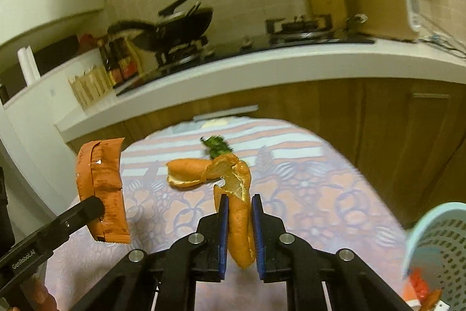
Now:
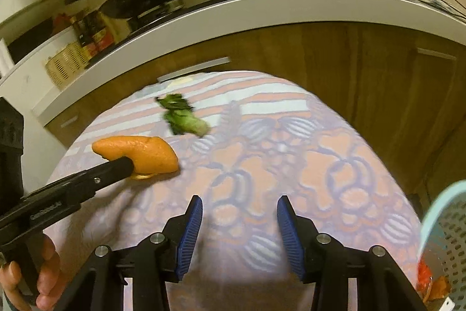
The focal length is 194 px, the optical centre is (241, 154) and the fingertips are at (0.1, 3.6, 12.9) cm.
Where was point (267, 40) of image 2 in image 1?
[288, 93]
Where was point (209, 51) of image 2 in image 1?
[241, 99]
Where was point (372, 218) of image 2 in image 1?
[367, 229]
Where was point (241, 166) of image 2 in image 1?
[276, 196]
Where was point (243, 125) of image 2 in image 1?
[276, 167]
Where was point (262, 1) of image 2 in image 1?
[284, 62]
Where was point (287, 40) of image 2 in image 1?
[304, 93]
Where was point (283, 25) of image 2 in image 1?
[301, 82]
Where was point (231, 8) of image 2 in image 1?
[259, 65]
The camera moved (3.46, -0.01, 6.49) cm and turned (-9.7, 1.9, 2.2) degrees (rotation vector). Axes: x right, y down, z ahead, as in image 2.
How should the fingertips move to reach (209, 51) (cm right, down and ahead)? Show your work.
In image 1: (241, 99)
Lens distortion: too large to triangulate
Estimated depth ~ 28.9 cm
Right of the camera ~ -5.3 cm
Down from the camera ~ -17.2 cm
Offset = (right, down, depth) - fingertips = (-5.3, -17.2, 28.9) - (0.1, 3.6, 12.9) = (-5.4, -20.8, 16.0) cm
Between the fingers? no
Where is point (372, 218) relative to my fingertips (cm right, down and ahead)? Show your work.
In image 1: (367, 229)
Lens distortion: too large to triangulate
Estimated depth ~ 11.0 cm
Right of the camera ~ 9.4 cm
Down from the camera ~ 4.5 cm
Offset = (right, down, depth) - fingertips = (9.4, 4.5, 11.0) - (0.1, 3.6, 12.9) = (9.3, 0.9, -1.9) cm
Between the fingers? no
